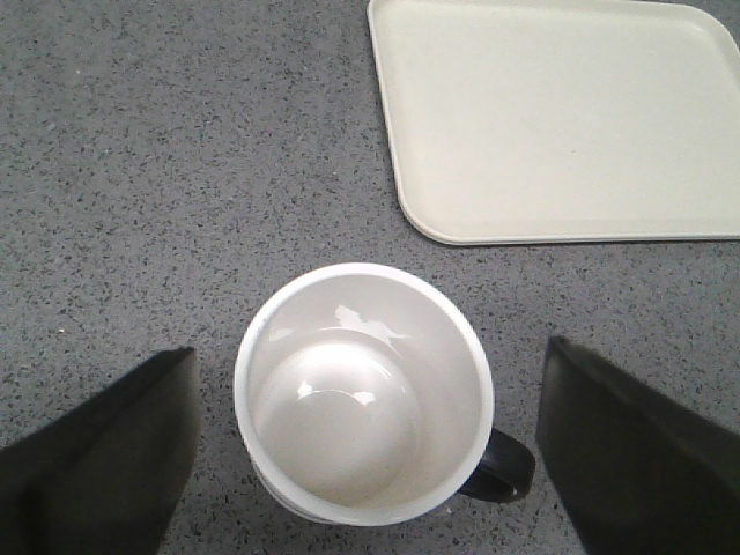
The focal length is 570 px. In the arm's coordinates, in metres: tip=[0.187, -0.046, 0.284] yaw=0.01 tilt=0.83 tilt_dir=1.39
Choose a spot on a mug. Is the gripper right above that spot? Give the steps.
Mug: at (362, 396)
Going straight down, the gripper lands at: (285, 479)
Offset right in the picture ≈ 0.036 m
Offset up in the picture ≈ 0.041 m
Picture right, in the arm's axes = (cos(yaw), sin(yaw)) = (cos(0.01), sin(0.01)) = (1.000, 0.010)
Picture up, in the arm's axes = (-sin(yaw), cos(yaw)) = (-0.010, 1.000)
Move = offset right * picture right + offset up * picture up = 0.036 * (1.000, 0.010) + 0.041 * (-0.010, 1.000) = (0.036, 0.041) m
Goal = tip + move = (0.187, -0.046) + (0.036, 0.041) = (0.223, -0.005) m
Length of the move = sqrt(0.036^2 + 0.041^2) = 0.055 m
Lined up (within 0.02 m)? 0.055 >= 0.02, so no
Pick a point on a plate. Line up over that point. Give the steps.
Plate: at (555, 117)
Going straight down, the gripper lands at: (285, 479)
Offset right in the picture ≈ 0.170 m
Offset up in the picture ≈ 0.244 m
Picture right, in the arm's axes = (cos(yaw), sin(yaw)) = (cos(0.01), sin(0.01)) = (1.000, 0.010)
Picture up, in the arm's axes = (-sin(yaw), cos(yaw)) = (-0.010, 1.000)
Move = offset right * picture right + offset up * picture up = 0.170 * (1.000, 0.010) + 0.244 * (-0.010, 1.000) = (0.168, 0.246) m
Goal = tip + move = (0.187, -0.046) + (0.168, 0.246) = (0.355, 0.200) m
Length of the move = sqrt(0.168^2 + 0.246^2) = 0.298 m
Lined up before moving (within 0.02 m)? 0.298 >= 0.02, so no
